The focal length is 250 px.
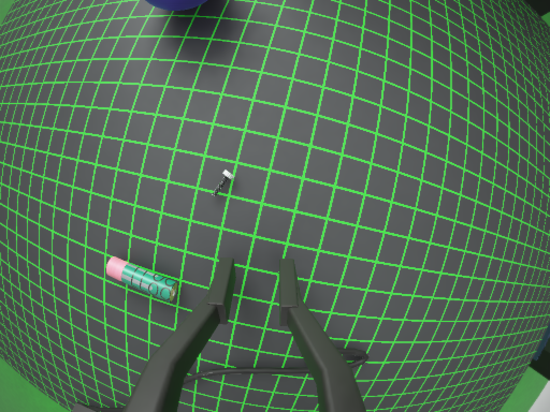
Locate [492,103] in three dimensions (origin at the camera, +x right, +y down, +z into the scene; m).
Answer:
(0.199, -0.094, 0.152)

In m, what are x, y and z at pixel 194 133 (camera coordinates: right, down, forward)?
(-0.051, -0.046, 0.147)

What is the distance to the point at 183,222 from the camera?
0.150 metres

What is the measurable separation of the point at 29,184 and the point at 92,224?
92mm

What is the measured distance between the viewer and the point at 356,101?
0.488 feet

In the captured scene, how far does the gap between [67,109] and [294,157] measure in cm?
18.8

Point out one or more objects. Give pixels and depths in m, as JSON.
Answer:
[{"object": "bolt", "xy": [222, 182], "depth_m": 0.145}, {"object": "battery", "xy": [142, 279], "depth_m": 0.138}]

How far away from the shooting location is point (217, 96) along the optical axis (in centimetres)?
14.6

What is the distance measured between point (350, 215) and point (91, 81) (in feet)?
0.721

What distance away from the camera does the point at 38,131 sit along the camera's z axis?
141 mm

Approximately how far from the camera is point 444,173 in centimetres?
15.4

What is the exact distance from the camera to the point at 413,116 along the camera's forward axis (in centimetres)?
15.0

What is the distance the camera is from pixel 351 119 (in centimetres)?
15.0

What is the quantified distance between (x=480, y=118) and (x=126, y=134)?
28.0 cm

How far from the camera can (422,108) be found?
0.493 feet
